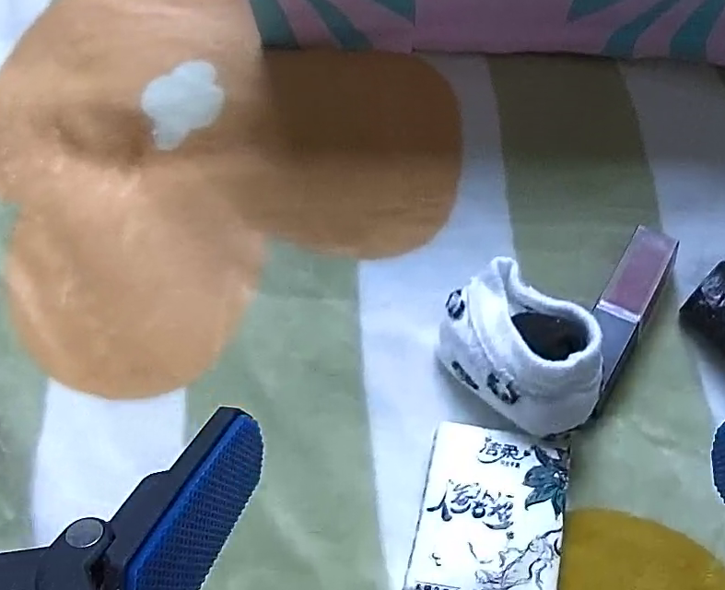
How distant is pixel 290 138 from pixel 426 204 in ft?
0.24

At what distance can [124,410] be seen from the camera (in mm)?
210

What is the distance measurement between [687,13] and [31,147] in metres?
0.35

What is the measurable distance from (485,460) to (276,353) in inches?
3.56

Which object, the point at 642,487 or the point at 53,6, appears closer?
the point at 642,487

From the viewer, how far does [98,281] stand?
235mm

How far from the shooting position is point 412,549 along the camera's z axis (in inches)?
7.24

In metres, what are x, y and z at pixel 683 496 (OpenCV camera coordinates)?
(0.118, 0.080, 0.182)

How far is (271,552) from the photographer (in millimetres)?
185

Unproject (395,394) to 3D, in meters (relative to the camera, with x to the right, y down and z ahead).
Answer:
(0.012, 0.038, 0.216)

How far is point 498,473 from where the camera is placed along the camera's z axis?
178 mm

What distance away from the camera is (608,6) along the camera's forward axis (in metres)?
0.23

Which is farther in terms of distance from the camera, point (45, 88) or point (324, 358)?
point (45, 88)

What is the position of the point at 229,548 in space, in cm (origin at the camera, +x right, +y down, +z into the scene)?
(-5.1, 8.9, 18.6)

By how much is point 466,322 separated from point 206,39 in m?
0.21

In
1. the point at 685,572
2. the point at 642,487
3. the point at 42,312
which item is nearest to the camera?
the point at 685,572

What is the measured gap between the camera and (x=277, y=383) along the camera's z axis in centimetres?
21.7

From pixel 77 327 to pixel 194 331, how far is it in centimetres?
5.6

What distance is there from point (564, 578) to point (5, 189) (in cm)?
31.0

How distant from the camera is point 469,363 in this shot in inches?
7.75

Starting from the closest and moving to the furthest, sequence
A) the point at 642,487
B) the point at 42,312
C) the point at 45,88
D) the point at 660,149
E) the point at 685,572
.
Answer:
the point at 685,572, the point at 642,487, the point at 42,312, the point at 660,149, the point at 45,88

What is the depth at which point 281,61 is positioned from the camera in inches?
10.96

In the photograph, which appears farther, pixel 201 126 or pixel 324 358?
pixel 201 126
